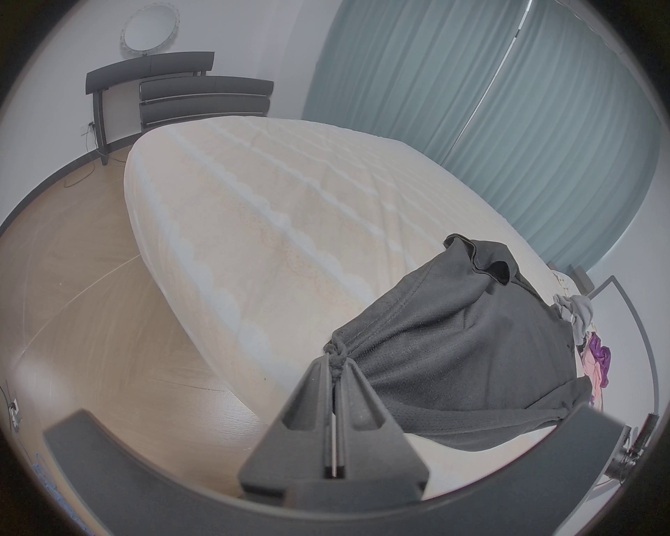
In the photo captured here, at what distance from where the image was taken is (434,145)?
1.194 meters

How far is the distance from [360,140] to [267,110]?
1674 millimetres

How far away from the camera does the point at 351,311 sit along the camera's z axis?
0.119 metres

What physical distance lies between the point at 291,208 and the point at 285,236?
3.8 centimetres

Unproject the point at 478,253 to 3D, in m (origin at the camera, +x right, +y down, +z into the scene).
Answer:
(0.188, -0.019, 0.197)

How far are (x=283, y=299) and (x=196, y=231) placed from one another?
0.089m

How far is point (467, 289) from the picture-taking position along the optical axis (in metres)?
0.151

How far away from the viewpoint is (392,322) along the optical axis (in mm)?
112

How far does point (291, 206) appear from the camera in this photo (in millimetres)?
164

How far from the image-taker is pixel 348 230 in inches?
6.74

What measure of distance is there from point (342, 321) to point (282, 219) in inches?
3.85

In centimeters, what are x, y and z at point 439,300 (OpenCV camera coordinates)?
(8.4, 2.6, 13.2)

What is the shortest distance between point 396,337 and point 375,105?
193.6 cm

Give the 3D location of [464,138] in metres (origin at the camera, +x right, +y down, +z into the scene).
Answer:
(1.017, -1.014, 1.026)

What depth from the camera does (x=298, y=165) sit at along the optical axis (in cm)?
22.5

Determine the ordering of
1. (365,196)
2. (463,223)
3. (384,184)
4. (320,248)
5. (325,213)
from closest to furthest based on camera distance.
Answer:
(320,248) < (325,213) < (365,196) < (384,184) < (463,223)

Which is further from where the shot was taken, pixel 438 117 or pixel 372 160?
pixel 438 117

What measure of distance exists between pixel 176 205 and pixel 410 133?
1.757m

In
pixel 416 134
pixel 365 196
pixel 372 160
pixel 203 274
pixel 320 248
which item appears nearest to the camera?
pixel 203 274

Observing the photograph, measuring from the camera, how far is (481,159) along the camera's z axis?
103.4 cm

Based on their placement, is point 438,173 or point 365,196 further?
point 438,173

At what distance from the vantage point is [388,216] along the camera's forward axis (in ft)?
0.707

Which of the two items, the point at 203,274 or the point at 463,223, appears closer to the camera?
the point at 203,274
